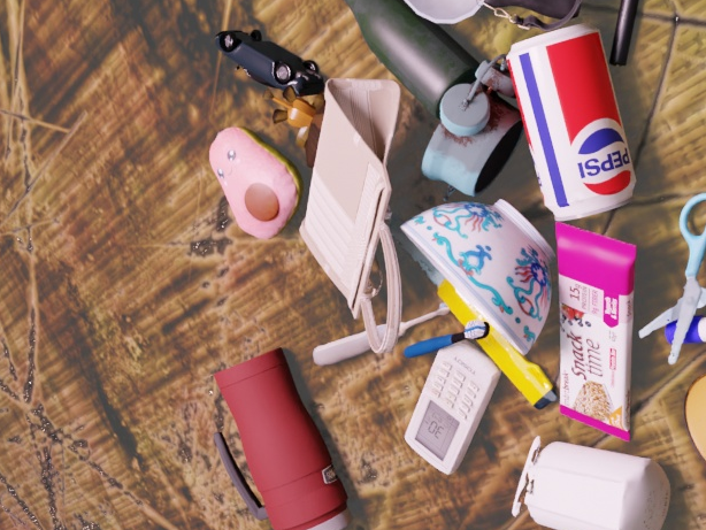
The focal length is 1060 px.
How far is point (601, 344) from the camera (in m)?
0.834
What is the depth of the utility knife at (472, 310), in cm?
93.4
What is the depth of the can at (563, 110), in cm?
78.1
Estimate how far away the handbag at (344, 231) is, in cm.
86.3
